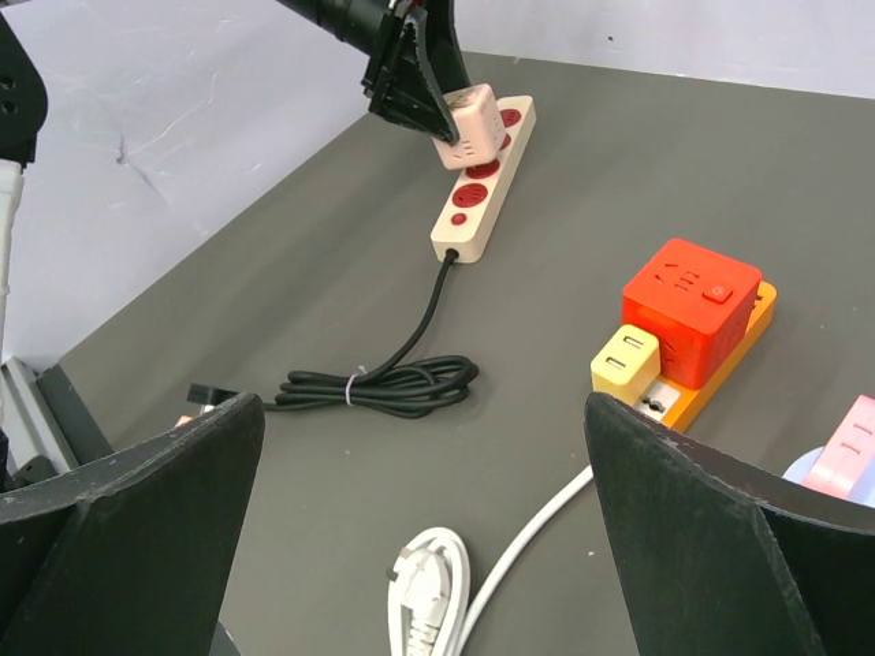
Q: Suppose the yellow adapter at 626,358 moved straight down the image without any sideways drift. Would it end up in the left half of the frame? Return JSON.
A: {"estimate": "no"}
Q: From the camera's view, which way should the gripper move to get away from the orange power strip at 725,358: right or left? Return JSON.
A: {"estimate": "left"}
